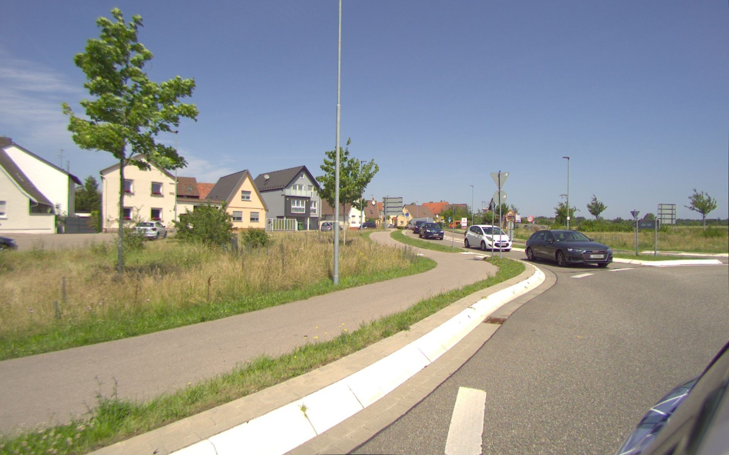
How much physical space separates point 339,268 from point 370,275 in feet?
5.15

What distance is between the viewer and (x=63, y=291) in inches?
244

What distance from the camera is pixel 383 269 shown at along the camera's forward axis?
12.5 meters

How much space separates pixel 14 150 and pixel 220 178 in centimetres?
2395

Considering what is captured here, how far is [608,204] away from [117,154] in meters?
78.2

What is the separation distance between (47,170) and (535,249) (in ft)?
161

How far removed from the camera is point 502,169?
16.7m

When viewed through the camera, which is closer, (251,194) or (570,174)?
(570,174)

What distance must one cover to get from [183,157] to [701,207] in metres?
65.5

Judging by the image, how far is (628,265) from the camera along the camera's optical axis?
14.8 m

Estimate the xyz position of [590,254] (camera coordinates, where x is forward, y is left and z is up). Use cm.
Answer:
(1406, -861, -113)

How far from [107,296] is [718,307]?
11.1m

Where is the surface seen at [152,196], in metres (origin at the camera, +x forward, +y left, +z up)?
(40.29, 22.18, 2.70)

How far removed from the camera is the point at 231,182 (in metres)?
51.5

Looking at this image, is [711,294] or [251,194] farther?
[251,194]

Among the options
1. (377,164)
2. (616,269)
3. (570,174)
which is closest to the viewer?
(616,269)

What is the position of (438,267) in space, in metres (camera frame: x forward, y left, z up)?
(14.66, -3.07, -1.65)

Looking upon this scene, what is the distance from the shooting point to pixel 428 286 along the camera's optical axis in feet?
31.6

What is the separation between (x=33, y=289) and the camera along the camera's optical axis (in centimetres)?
645

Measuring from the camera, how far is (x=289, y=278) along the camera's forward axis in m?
9.07

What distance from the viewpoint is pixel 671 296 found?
26.4 ft

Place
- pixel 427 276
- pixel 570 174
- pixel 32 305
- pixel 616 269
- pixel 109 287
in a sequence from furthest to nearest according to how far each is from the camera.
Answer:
pixel 570 174 > pixel 616 269 > pixel 427 276 > pixel 109 287 > pixel 32 305
